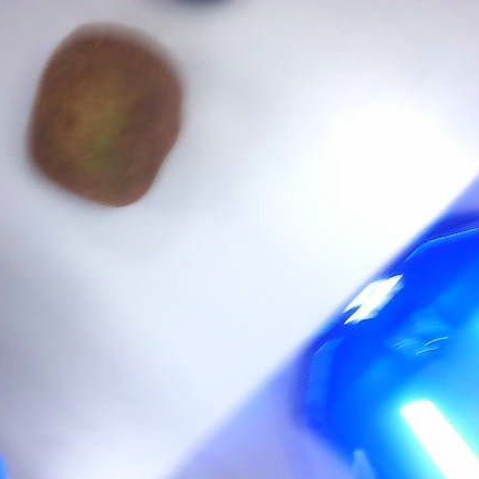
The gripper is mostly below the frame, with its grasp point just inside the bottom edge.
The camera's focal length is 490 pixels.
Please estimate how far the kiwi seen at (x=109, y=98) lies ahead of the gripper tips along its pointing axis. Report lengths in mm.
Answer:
Still 122 millimetres.
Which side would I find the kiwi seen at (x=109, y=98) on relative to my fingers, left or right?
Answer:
The answer is left.
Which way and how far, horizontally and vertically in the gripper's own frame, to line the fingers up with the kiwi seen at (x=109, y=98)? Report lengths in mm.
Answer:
Move 34 millimetres to the left and 44 millimetres up.
